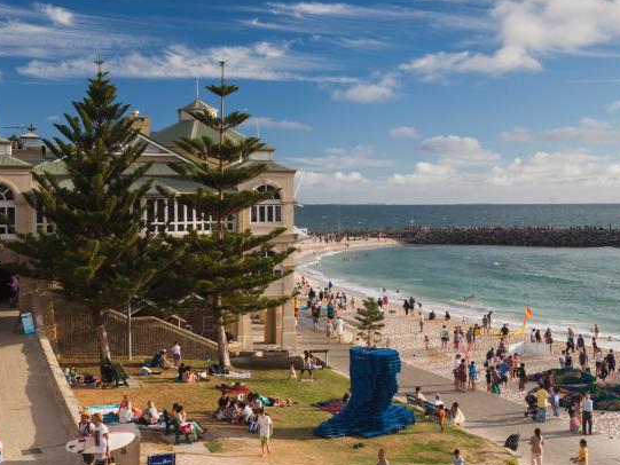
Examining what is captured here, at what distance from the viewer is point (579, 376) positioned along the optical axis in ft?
80.6

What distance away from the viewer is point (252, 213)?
90.2ft

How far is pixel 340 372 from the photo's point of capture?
2515cm

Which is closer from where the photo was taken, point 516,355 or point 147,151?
point 147,151

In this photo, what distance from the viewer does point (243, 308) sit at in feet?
74.1

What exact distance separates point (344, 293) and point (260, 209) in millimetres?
31299

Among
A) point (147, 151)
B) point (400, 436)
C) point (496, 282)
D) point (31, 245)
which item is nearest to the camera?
point (400, 436)

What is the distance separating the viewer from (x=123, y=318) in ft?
75.2

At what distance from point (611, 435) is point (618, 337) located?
21280mm

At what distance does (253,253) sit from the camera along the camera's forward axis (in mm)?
22907

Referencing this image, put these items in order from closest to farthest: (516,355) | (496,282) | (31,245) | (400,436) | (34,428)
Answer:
(34,428) < (400,436) < (31,245) < (516,355) < (496,282)

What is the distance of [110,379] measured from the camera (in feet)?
63.6

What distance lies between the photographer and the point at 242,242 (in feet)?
74.6

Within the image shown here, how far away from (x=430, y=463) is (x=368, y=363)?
113 inches

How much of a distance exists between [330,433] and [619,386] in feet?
38.4

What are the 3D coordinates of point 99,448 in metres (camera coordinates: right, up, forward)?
(-3.03, -3.14, 11.20)

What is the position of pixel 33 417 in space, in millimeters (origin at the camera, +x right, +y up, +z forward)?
(-5122, -3478, 14615)

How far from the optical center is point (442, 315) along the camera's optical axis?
47.3 meters

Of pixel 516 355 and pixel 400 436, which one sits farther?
pixel 516 355

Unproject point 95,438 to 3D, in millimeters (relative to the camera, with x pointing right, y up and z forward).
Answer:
(-3098, -3011, 11284)

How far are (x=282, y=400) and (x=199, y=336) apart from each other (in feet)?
20.1

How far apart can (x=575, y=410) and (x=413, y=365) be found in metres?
10.4

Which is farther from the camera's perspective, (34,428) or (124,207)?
(124,207)
